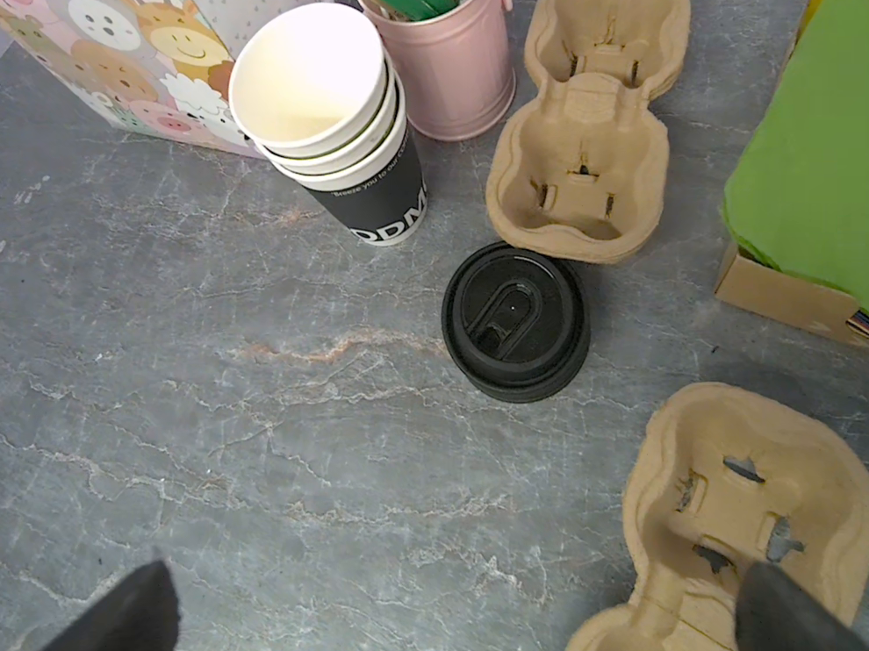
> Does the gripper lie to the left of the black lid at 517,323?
Yes.
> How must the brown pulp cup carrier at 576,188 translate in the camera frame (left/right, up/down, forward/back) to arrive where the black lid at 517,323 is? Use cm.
Left 4.7 cm / down 8.1 cm / back 6.1 cm.
